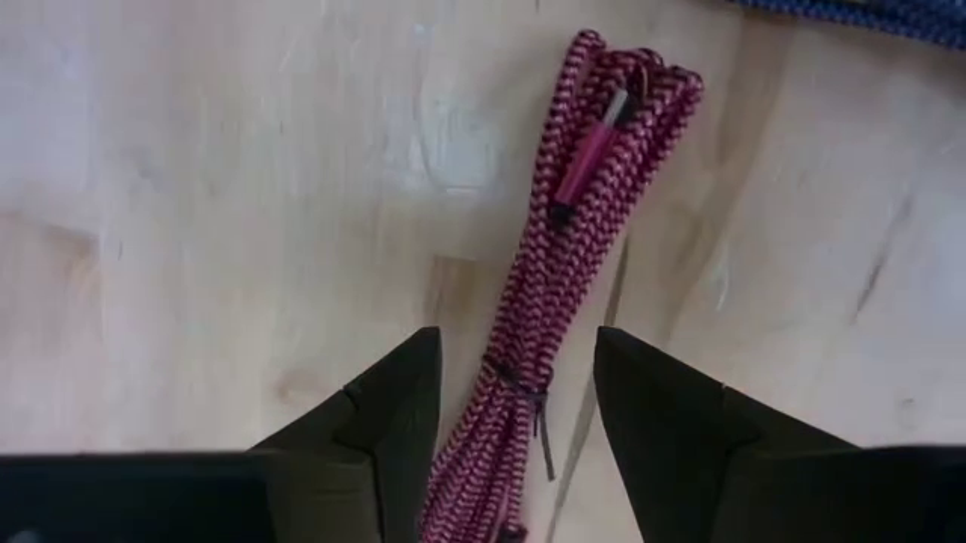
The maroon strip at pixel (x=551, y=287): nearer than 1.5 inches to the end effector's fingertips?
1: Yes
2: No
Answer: 1
